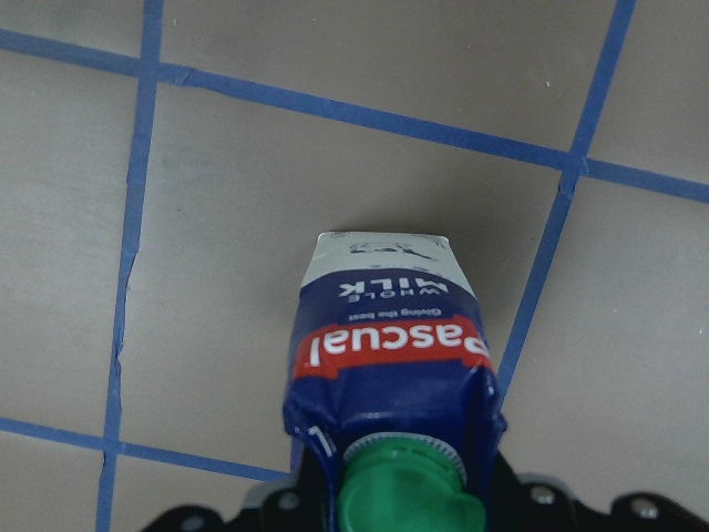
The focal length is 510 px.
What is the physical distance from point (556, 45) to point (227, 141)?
18.4 cm

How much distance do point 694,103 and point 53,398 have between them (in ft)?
1.387

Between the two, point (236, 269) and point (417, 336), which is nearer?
point (417, 336)

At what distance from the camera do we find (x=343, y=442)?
0.434 feet

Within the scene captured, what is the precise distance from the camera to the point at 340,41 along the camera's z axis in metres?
0.270

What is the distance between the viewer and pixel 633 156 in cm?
28.6

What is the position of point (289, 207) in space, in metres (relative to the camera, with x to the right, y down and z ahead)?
(-0.041, -0.032, 0.295)

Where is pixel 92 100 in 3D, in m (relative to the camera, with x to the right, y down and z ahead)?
(-0.147, -0.089, 0.280)

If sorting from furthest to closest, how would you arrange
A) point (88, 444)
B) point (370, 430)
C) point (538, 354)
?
point (88, 444), point (538, 354), point (370, 430)

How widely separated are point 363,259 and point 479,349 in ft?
0.241

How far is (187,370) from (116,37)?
0.197 metres

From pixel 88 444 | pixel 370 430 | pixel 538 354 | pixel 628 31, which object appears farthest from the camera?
pixel 88 444

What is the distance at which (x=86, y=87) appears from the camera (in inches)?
10.94

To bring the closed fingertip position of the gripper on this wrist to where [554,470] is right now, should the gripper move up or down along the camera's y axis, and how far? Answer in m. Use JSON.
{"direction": "down", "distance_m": 0.080}

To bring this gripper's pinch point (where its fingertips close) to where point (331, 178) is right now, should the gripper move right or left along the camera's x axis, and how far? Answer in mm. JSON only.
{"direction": "left", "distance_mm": 27}

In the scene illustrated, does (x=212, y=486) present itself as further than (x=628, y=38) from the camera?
Yes

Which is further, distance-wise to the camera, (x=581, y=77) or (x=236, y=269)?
(x=236, y=269)

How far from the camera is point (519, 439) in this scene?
13.26 inches

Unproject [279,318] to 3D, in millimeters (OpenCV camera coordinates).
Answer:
(-50, 34, 315)

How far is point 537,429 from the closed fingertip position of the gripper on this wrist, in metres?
0.210

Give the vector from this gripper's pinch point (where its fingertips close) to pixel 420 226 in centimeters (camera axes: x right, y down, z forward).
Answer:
(2.4, -8.1, 13.8)

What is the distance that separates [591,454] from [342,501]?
0.277 m

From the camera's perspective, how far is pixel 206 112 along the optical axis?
0.922ft

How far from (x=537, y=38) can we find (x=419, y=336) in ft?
0.654

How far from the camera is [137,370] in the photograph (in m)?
0.325

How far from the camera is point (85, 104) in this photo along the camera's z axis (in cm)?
28.0

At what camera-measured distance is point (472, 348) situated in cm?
14.6
